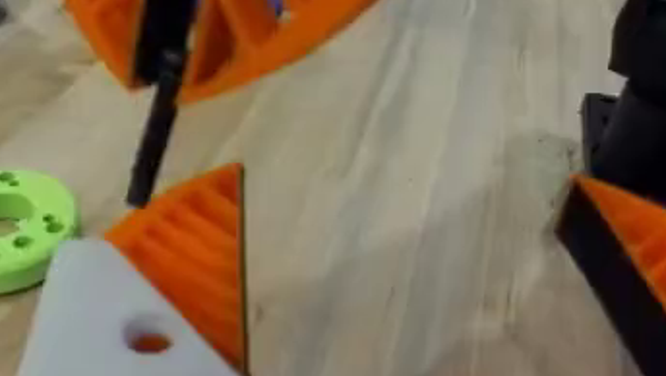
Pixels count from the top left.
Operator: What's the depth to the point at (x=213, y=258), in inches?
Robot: Around 5.4 in.
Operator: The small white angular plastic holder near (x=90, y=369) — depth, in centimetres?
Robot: Around 11.4 cm.
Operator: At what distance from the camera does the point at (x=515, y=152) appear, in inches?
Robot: Around 20.9 in.
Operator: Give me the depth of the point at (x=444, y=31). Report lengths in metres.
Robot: Around 0.685 m.
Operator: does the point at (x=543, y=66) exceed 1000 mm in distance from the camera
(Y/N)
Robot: N.
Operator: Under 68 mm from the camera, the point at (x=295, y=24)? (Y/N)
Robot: N.
